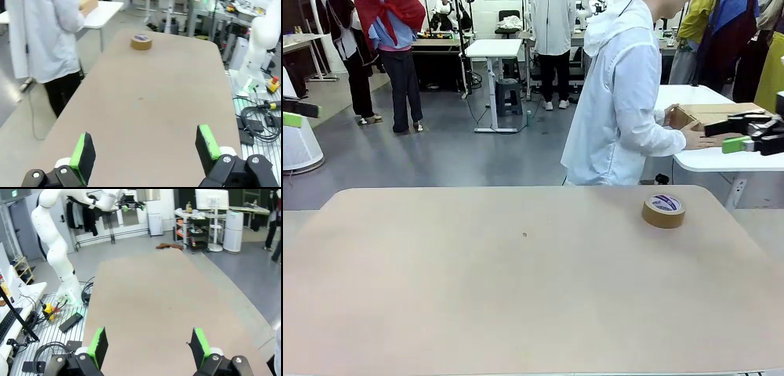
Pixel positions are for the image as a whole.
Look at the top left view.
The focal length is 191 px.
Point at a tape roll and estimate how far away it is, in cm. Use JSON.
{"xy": [142, 42], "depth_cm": 92.1}
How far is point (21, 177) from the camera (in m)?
1.167
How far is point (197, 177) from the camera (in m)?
0.446
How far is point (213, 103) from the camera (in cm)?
66.3
